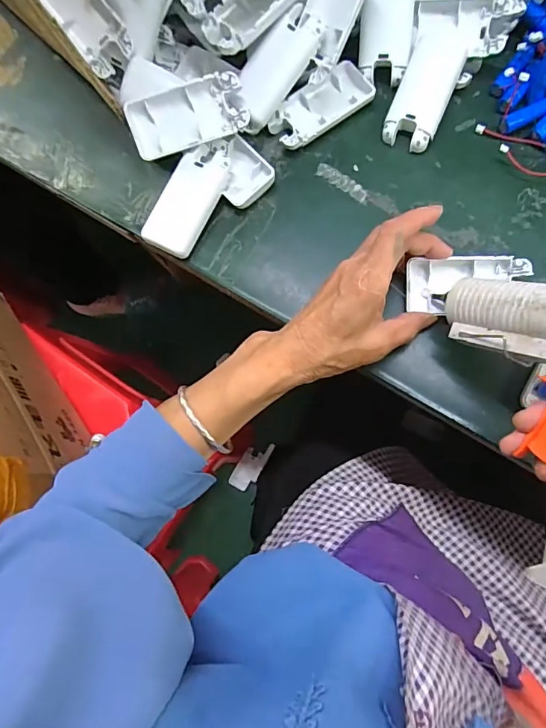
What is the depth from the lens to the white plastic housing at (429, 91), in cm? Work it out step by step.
Opposite edges: (456, 31), (409, 145)
Actual size parallel to the image plane ≈ 10.5 cm
Size in the image = √((456 - 409)² + (145 - 31)²) = 123 px
Focal length ≈ 450 px
Depth = focal length × actual size / size in the image = 450 × 10.5 / 123 = 38.4 cm
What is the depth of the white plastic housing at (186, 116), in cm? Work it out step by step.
Opposite edges: (131, 134), (241, 97)
Actual size parallel to the image plane ≈ 9.3 cm
Size in the image = √((241 - 131)² + (134 - 97)²) = 116 px
Depth = focal length × actual size / size in the image = 450 × 9.3 / 116 = 36.1 cm
